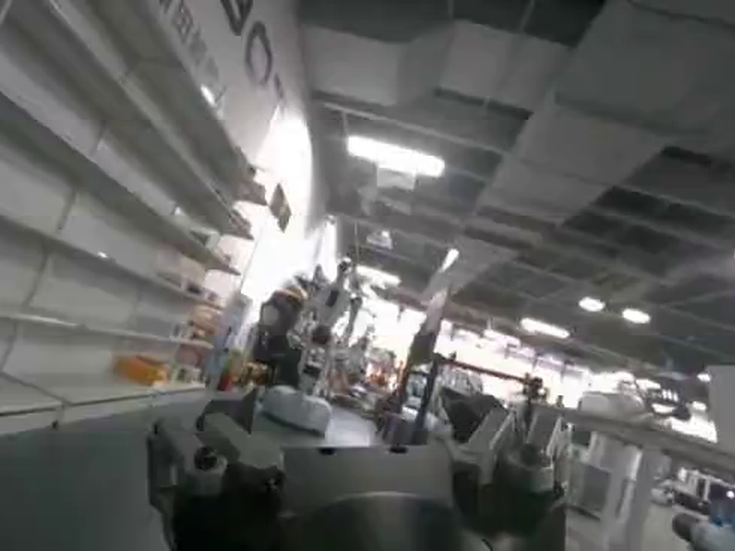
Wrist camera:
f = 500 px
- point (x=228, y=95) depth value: 345 cm
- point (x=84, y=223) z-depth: 220 cm
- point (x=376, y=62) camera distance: 463 cm
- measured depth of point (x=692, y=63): 307 cm
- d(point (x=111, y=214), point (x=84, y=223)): 20 cm
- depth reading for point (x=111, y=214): 238 cm
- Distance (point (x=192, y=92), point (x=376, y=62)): 263 cm
